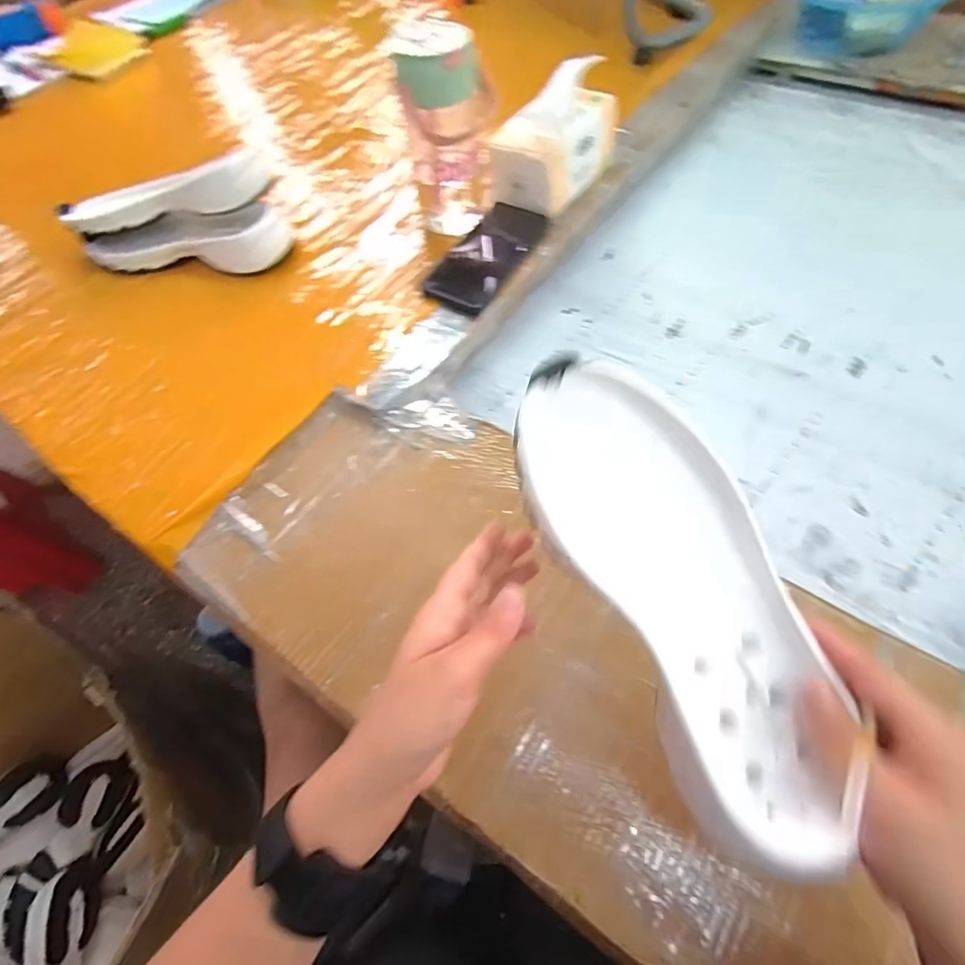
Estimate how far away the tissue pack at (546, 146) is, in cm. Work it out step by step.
Opposite edges: (604, 57), (491, 176)
Actual size ~ 18.7 cm
Apparent size = sqrt((604 - 491)**2 + (176 - 57)**2) = 164 px
Focal length ~ 530 px
Depth = focal length * actual size / apparent size = 530 * 18.7 / 164 = 60.4 cm
